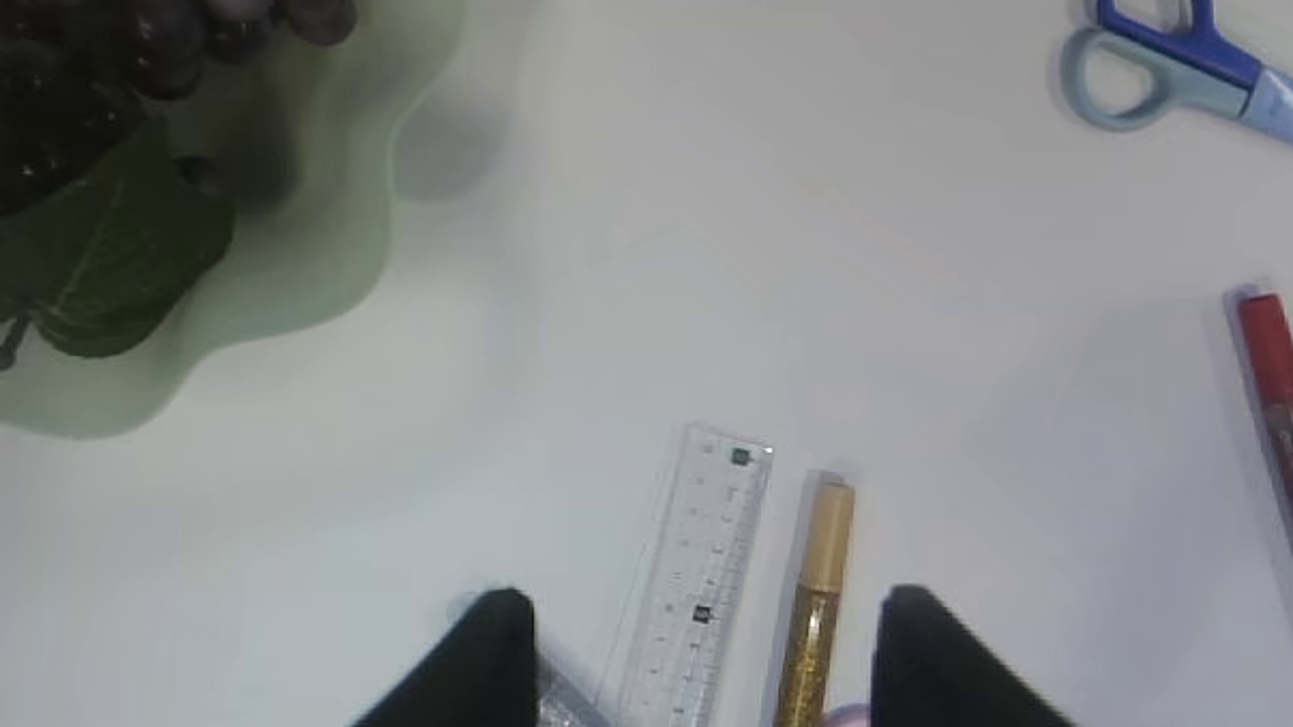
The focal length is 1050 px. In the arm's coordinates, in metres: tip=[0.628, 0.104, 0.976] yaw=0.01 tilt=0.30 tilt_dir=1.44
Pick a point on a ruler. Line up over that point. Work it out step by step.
Ruler: at (708, 530)
Spot straight below the gripper: (668, 434)
Error right in the image ≈ 0.013 m
Error up in the image ≈ -0.030 m
Image right, in the arm's axes = (cos(yaw), sin(yaw)) = (cos(0.01), sin(0.01)) = (1.000, 0.010)
Image up, in the arm's axes = (-sin(yaw), cos(yaw)) = (-0.010, 1.000)
Move = error right · image right + error up · image up = 0.013 · (1.000, 0.010) + (-0.030) · (-0.010, 1.000) = (0.013, -0.030) m
Target = tip + move = (0.628, 0.104) + (0.013, -0.030) = (0.641, 0.074) m
Distance to move = √(0.013² + (-0.030)²) = 0.033 m
Lined up before the move (within 0.02 m)? 0.033 ≥ 0.02, so no
